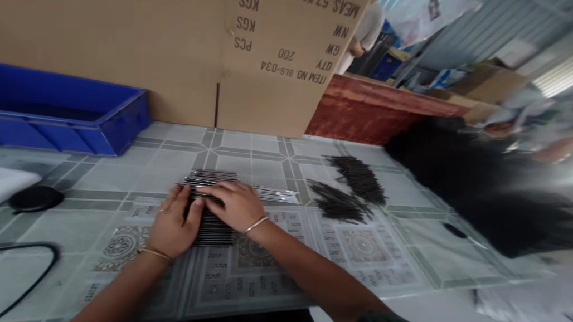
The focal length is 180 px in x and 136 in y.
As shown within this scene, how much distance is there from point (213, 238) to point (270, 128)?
551 millimetres

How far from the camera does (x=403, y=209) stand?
0.586 metres

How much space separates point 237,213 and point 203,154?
33.2cm

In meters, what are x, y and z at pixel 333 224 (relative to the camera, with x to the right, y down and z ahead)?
(0.120, 0.214, 0.439)

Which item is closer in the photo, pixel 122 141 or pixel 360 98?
pixel 122 141

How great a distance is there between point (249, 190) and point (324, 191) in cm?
28.3

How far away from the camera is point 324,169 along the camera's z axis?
64.4 centimetres

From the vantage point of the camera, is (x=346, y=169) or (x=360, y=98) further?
(x=360, y=98)

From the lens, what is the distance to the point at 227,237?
32.1 cm

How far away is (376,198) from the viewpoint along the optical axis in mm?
574

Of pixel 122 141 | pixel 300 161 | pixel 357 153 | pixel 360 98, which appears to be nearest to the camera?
pixel 122 141

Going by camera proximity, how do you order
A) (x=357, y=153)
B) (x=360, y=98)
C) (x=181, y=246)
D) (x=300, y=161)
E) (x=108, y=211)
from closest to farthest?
(x=181, y=246), (x=108, y=211), (x=300, y=161), (x=360, y=98), (x=357, y=153)

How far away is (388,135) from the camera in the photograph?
90.2 cm

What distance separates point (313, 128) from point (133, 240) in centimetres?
75.6

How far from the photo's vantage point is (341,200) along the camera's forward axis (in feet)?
1.714

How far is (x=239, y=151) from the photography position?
58.3cm

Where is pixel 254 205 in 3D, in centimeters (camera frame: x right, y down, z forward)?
(-5.6, 10.3, 29.3)

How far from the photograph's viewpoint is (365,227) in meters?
0.465

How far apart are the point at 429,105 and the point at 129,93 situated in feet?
3.373

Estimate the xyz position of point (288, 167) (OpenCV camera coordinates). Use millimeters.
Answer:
(6, 31, 589)

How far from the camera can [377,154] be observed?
890 millimetres

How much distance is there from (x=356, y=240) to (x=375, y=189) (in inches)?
9.44

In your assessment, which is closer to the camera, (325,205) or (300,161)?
(325,205)
